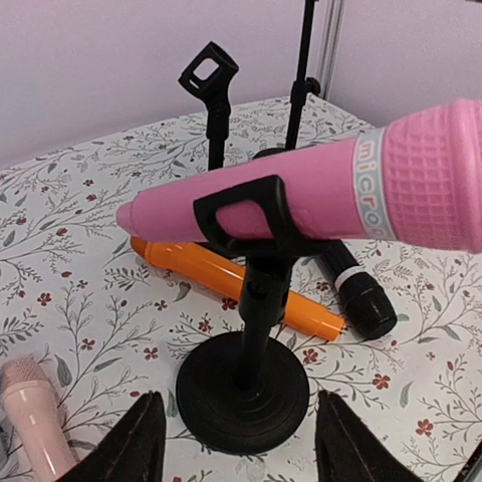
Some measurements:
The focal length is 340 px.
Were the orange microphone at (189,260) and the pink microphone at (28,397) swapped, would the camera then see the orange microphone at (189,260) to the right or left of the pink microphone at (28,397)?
Left
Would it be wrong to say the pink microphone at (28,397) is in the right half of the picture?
Yes
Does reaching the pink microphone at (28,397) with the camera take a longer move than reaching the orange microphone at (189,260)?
No
